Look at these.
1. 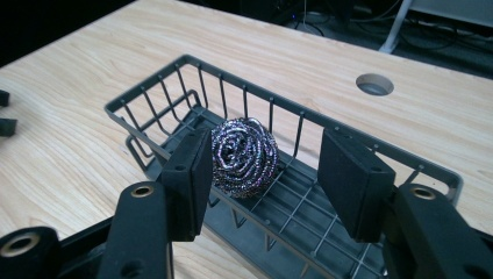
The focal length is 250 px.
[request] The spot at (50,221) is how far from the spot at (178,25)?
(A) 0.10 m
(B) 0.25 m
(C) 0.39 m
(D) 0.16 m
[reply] (C)
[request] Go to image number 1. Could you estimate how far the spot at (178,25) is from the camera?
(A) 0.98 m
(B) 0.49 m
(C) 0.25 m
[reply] (B)
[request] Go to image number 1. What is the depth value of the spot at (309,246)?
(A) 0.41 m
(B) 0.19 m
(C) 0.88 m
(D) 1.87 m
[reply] (B)
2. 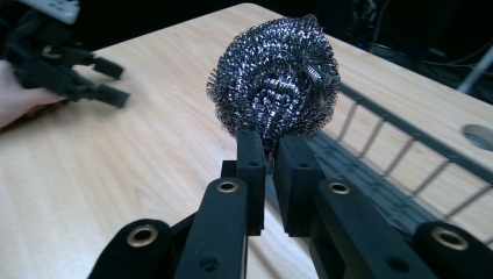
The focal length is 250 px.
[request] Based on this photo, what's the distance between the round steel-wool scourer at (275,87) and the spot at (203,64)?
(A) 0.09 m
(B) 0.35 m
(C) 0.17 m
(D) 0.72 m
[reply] (B)
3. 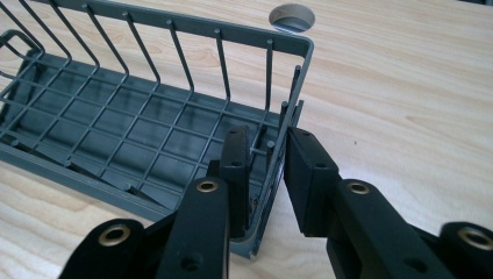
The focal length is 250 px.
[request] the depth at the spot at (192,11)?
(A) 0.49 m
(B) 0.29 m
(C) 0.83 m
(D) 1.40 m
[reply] (B)
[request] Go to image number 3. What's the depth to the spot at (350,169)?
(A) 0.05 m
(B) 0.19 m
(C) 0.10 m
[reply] (B)
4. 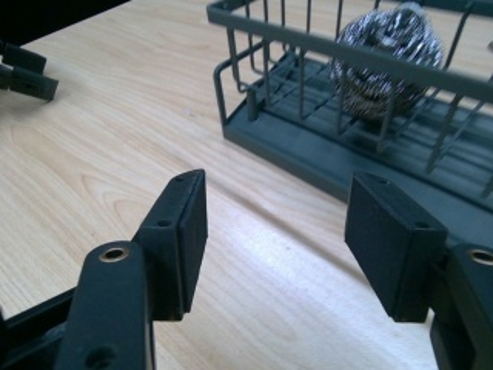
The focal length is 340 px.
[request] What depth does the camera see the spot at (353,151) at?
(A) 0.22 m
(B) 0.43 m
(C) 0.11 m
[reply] (A)
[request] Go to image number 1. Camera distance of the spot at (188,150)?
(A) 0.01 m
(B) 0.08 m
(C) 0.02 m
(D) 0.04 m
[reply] (B)
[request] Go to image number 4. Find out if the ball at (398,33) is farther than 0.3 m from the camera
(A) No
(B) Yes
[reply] (A)
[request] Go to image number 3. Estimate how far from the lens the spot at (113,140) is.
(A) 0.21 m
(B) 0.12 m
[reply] (A)
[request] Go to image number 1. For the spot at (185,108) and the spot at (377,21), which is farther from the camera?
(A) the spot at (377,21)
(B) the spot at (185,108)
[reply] (A)
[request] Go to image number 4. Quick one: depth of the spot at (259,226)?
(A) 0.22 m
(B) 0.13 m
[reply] (A)
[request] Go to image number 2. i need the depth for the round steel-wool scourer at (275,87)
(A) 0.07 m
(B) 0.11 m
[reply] (B)
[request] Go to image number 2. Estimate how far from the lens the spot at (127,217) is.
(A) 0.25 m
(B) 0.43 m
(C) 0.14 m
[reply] (A)
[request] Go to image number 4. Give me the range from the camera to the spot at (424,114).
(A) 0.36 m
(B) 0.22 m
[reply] (B)
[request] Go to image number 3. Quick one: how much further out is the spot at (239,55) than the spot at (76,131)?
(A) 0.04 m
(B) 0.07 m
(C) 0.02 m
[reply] (A)
